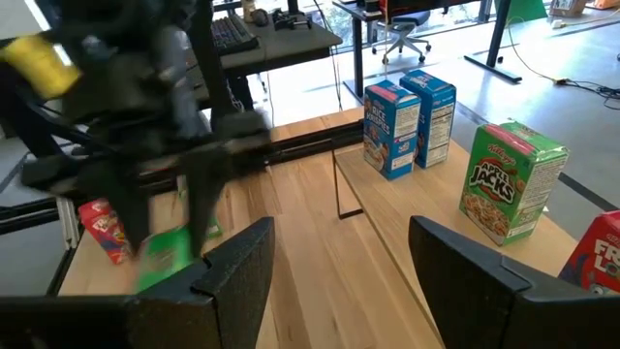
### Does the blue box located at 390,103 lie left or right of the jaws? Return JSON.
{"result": "right"}

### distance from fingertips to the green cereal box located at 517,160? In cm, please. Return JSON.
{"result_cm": 26.2}

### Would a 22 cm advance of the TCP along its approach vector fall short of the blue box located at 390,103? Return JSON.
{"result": true}

